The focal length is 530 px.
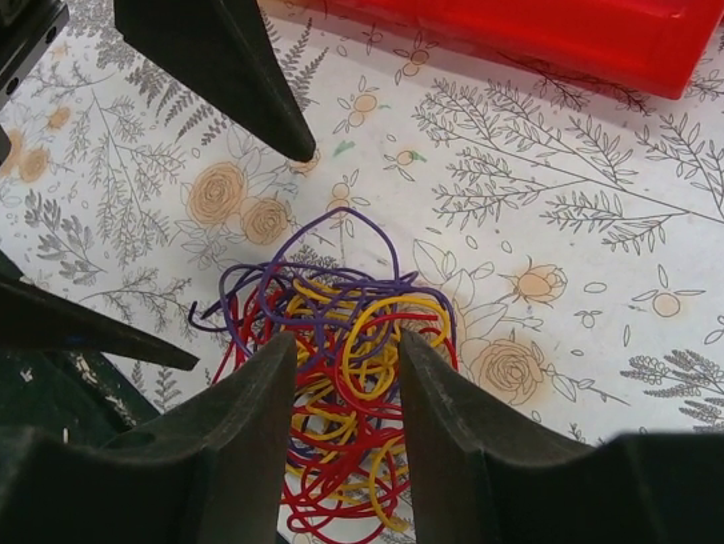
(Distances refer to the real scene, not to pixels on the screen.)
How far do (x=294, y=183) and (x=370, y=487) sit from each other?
16.0 cm

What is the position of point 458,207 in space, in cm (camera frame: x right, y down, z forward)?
(4.4, -3.0, 24.3)

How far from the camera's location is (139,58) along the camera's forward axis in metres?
0.36

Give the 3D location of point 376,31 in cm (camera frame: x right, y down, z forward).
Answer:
(0.8, -13.4, 29.2)

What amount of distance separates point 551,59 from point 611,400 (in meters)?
0.14

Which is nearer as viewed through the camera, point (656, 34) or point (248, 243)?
point (656, 34)

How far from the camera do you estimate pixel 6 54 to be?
0.470ft

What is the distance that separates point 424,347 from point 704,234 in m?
0.14

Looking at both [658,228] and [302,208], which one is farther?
[302,208]

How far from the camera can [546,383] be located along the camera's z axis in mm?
208

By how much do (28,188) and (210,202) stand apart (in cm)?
16.8

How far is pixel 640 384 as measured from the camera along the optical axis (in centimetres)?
19.6

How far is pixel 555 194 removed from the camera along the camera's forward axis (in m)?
0.23

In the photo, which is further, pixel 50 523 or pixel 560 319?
pixel 560 319

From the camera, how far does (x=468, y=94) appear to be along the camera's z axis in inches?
10.19

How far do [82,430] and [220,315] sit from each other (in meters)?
0.11

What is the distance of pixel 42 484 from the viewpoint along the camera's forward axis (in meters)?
0.03

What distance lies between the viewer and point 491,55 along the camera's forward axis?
0.855 ft

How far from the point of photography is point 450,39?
272 mm

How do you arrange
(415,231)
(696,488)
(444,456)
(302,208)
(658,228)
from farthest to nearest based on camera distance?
(302,208) → (415,231) → (658,228) → (444,456) → (696,488)

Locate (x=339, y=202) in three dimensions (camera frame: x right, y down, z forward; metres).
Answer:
(-0.012, -0.036, 0.268)

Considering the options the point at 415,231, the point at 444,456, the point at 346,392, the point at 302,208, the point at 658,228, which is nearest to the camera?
the point at 444,456

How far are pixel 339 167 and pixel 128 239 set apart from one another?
142 mm
